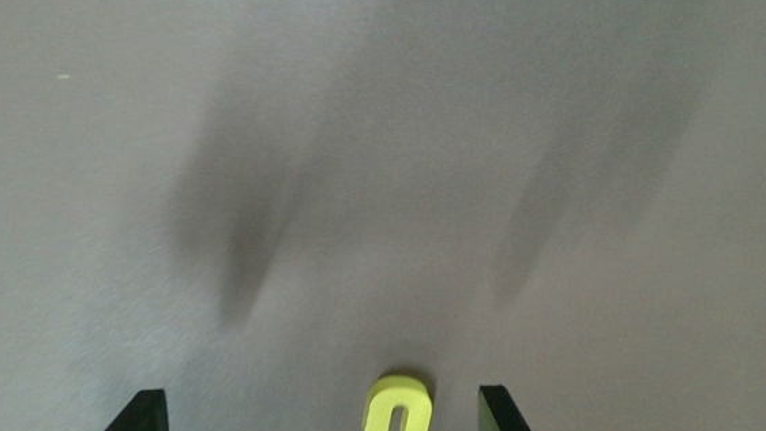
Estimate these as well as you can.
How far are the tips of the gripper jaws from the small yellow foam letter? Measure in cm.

The fingertips are 3.0 cm from the small yellow foam letter.

